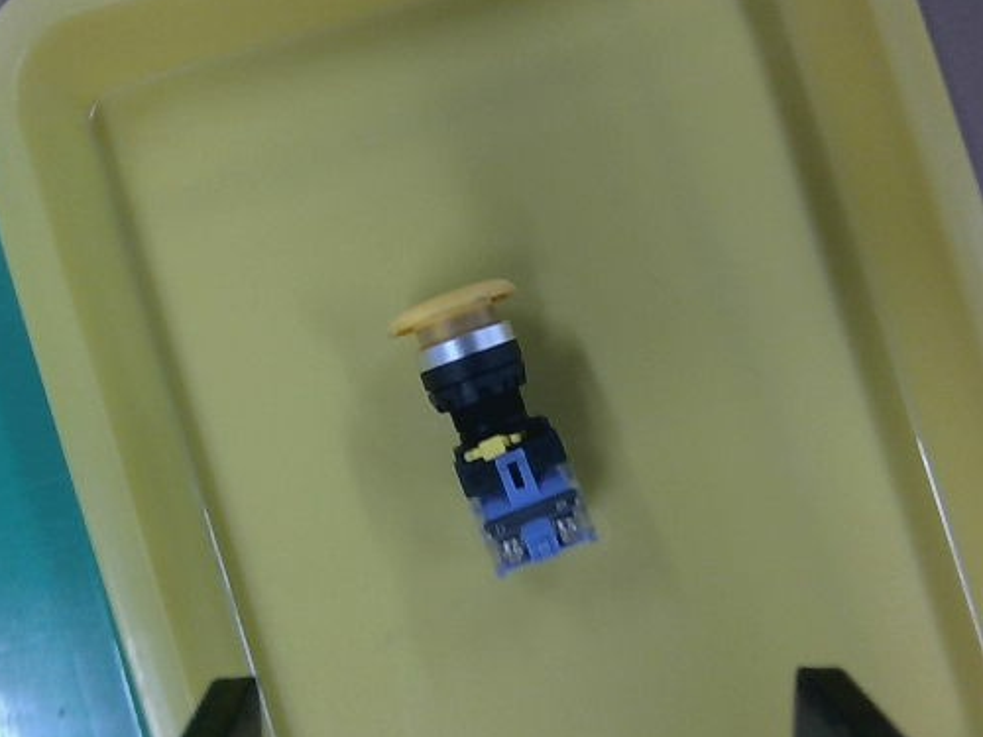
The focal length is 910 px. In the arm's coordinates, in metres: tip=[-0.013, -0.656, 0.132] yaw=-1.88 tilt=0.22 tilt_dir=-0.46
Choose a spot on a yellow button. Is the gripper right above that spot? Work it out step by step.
Yellow button: at (492, 445)
Spot straight below the gripper: (482, 597)
Gap right in the picture ~ 0.002 m
Gap up in the picture ~ 0.046 m
Picture right, in the arm's axes = (cos(yaw), sin(yaw)) = (cos(-1.88), sin(-1.88)) = (-0.304, -0.953)
Picture up, in the arm's axes = (-sin(yaw), cos(yaw)) = (0.953, -0.304)
Move = gap right * picture right + gap up * picture up = 0.002 * (-0.304, -0.953) + 0.046 * (0.953, -0.304) = (0.043, -0.016) m
Target = tip + move = (-0.013, -0.656) + (0.043, -0.016) = (0.030, -0.672) m
Length of the move = sqrt(0.043**2 + (-0.016)**2) = 0.046 m
Lined up (within 0.02 m)? 0.046 >= 0.02, so no
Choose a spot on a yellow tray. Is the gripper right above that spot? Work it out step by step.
Yellow tray: at (765, 193)
Spot straight below the gripper: (482, 597)
Gap right in the picture ~ 0.092 m
Gap up in the picture ~ 0.125 m
Picture right, in the arm's axes = (cos(yaw), sin(yaw)) = (cos(-1.88), sin(-1.88)) = (-0.304, -0.953)
Picture up, in the arm's axes = (-sin(yaw), cos(yaw)) = (0.953, -0.304)
Move = gap right * picture right + gap up * picture up = 0.092 * (-0.304, -0.953) + 0.125 * (0.953, -0.304) = (0.091, -0.126) m
Target = tip + move = (-0.013, -0.656) + (0.091, -0.126) = (0.078, -0.782) m
Length of the move = sqrt(0.091**2 + (-0.126)**2) = 0.155 m
Lined up (within 0.02 m)? 0.155 >= 0.02, so no
